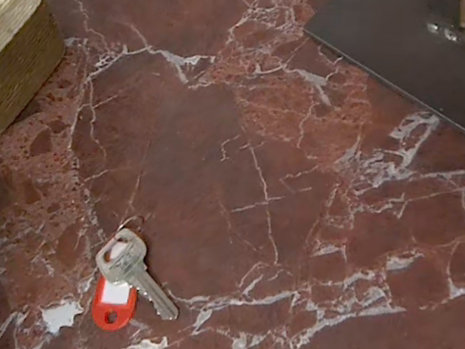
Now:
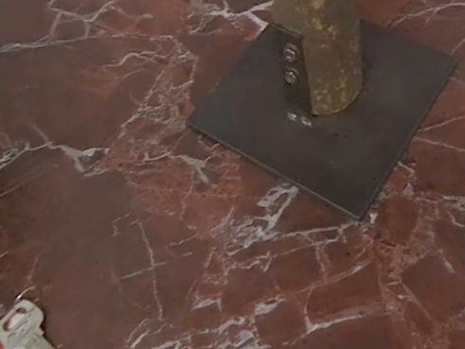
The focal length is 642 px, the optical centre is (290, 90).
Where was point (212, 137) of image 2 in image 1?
[334, 49]
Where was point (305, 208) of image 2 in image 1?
[448, 144]
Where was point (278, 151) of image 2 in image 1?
[414, 71]
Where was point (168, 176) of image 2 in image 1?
[283, 94]
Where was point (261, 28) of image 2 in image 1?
out of view
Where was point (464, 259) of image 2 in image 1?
out of view
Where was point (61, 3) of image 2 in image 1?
out of view
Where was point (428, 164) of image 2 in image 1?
out of view
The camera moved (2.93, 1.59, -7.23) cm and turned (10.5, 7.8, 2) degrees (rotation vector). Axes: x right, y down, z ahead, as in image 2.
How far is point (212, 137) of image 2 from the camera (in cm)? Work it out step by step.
Match in image 1: (334, 49)
Lens distortion: small
Corrected for the turn = (334, 49) rotated by (-10.5, -7.8, -2) degrees = (247, 167)
Parallax in x = 247 - 212 = 35 px
Pixels from centre = 247 - 290 = -43 px
Depth = (focal length × move right - pixels from centre × move ahead) / parallax = (642 × 2.93 - (-43) × (-7.23)) / 35 = (1881.06 - 310.89) / 35 = 1570.17 / 35 = 44.9 cm
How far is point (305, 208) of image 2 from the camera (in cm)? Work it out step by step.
Match in image 1: (448, 144)
Lens distortion: small, but non-square pixels can throw off triangulation
Estimated depth ≈ 40.7 cm
